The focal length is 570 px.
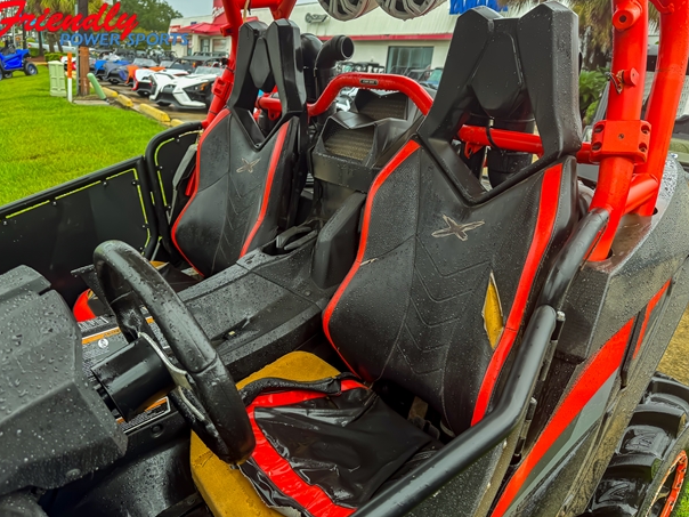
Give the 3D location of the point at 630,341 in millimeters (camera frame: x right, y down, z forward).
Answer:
(635, 185, 1271)

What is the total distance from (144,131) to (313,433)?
713 cm

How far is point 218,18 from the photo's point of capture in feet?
9.55

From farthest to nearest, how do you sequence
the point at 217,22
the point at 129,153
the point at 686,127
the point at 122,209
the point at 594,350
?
the point at 129,153
the point at 686,127
the point at 217,22
the point at 122,209
the point at 594,350

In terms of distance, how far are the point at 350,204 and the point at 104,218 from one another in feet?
3.73

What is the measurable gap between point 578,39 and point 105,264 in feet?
3.35

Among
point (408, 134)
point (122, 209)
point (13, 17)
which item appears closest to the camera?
point (408, 134)

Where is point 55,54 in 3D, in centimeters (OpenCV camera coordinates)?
(-1236, -873, 2408)

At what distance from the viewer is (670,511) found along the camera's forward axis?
5.88 ft

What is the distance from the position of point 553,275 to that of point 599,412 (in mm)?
443

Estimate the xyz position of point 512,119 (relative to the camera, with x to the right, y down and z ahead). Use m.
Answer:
(0.40, -0.33, 1.34)

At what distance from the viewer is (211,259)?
84.5 inches

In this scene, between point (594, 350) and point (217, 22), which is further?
point (217, 22)

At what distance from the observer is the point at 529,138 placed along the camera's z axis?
1.33 metres

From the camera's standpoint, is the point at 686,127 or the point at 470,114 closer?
the point at 470,114

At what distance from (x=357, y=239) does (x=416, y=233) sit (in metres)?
0.37

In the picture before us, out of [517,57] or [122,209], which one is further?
[122,209]

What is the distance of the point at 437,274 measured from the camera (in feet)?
4.30

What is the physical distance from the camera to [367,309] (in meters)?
1.46

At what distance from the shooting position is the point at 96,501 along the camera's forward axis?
119cm

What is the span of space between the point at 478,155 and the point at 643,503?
998 millimetres

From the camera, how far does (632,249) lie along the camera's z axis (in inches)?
45.8

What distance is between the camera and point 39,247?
6.93ft
